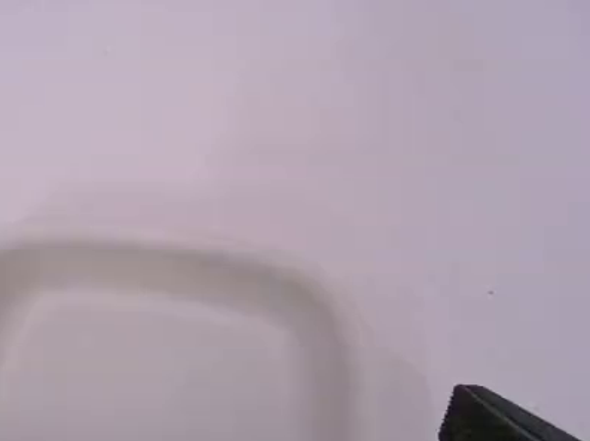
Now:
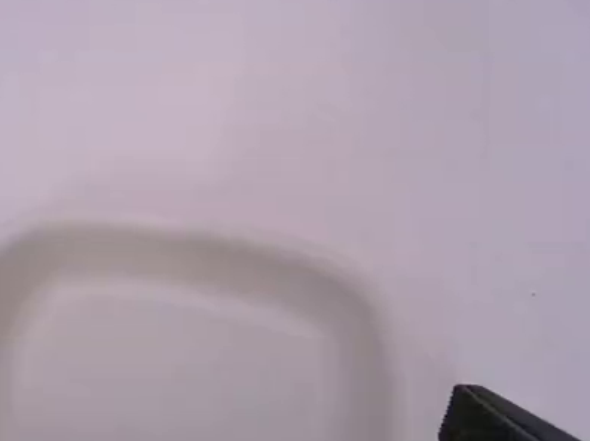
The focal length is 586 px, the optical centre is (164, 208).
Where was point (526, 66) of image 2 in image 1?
[484, 73]
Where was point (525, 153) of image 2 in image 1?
[483, 157]
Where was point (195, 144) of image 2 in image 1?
[168, 157]
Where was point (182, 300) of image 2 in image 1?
[156, 307]
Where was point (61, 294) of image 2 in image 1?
[39, 305]
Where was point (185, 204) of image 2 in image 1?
[158, 214]
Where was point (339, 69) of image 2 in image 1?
[305, 80]
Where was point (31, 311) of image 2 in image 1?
[11, 321]
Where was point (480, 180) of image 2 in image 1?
[441, 184]
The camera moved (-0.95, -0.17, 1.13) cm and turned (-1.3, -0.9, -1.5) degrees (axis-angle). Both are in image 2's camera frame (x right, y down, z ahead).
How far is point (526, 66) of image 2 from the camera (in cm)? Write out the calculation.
Match in image 1: (484, 73)
Lens distortion: too large to triangulate
Estimated depth ~ 35.5 cm
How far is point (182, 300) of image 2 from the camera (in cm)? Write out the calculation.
Match in image 1: (156, 307)
Lens distortion: small
Corrected for the turn = (156, 307) rotated by (1.3, 0.9, 1.5) degrees = (163, 293)
Disparity in x = 163 - 182 = -19 px
Pixels from centre = 163 - 164 = -1 px
Depth = (focal length * move right - pixels from centre * move ahead) / disparity = (586 * (-0.95) - (-1) * 1.13) / (-19) = (-556.7 - (-1.13)) / (-19) = -555.57 / (-19) = 29.2 cm
